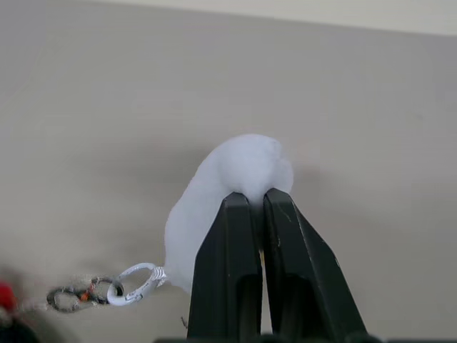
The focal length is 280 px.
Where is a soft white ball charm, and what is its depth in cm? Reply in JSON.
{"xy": [235, 171], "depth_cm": 9.6}
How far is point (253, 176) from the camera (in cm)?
9.1
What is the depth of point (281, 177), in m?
0.096
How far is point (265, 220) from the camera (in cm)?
8.0
